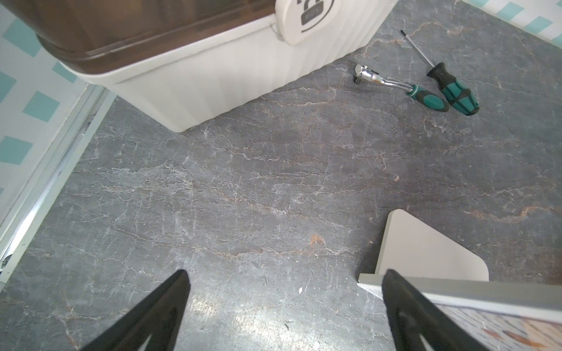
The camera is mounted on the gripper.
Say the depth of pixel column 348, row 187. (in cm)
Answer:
26.6 centimetres
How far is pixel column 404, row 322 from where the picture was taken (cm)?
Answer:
8.0 centimetres
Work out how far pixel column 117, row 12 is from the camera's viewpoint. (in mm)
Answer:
101 millimetres
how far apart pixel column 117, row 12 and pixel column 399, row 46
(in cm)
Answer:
36.2 centimetres
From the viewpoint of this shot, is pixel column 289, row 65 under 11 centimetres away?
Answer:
no
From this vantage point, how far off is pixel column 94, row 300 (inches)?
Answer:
8.4 inches
